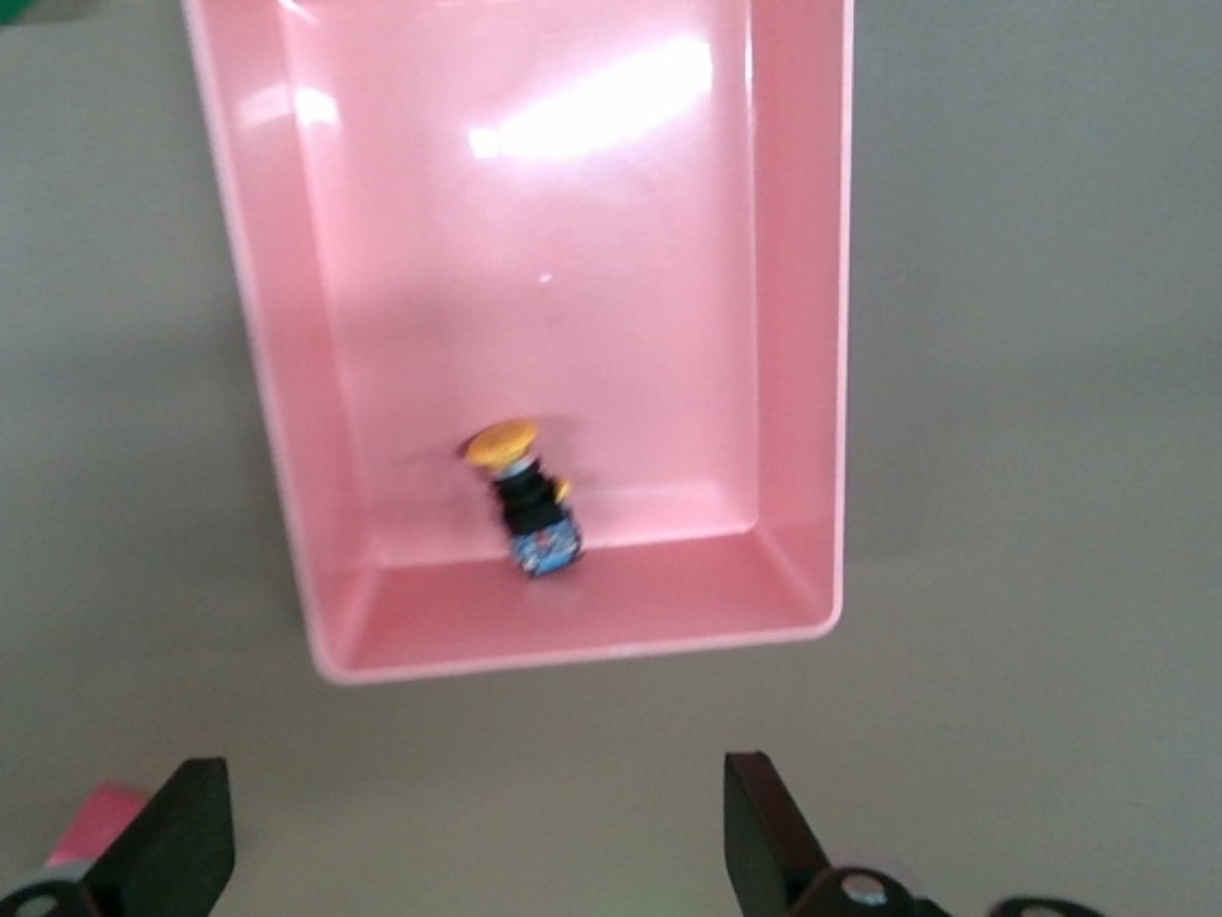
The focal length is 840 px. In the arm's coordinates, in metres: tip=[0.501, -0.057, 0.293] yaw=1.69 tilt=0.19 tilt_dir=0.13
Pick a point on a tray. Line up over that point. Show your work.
Tray: at (800, 263)
Where the gripper would land: (506, 405)
Offset right in the image ≈ 0.132 m
Offset up in the image ≈ 0.078 m
Image right, in the arm's axes = (cos(yaw), sin(yaw)) = (cos(1.69), sin(1.69)) = (-0.119, 0.993)
Image up, in the arm's axes = (-sin(yaw), cos(yaw)) = (-0.993, -0.119)
Move = offset right × image right + offset up × image up = 0.132 × (-0.119, 0.993) + 0.078 × (-0.993, -0.119) = (-0.093, 0.122) m
New position = tip + move = (0.501, -0.057) + (-0.093, 0.122) = (0.408, 0.065) m
Length of the move = √((-0.093)² + 0.122²) = 0.153 m
Lined up before moving (within 0.02 m)? 0.153 ≥ 0.02, so no
